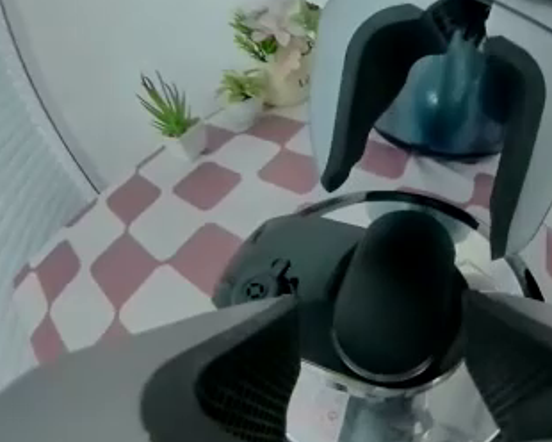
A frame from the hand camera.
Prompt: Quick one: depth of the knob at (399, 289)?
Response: 4.7 inches.

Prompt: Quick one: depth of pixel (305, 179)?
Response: 12.7 inches.

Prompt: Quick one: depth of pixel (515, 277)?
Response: 5.9 inches.

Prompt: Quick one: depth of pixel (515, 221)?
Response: 3.4 inches.

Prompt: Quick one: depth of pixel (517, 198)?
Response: 3.3 inches.

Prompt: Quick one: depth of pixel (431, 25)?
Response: 3.3 inches.

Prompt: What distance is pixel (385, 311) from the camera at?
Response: 4.7 inches.

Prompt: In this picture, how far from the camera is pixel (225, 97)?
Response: 15.5 inches.

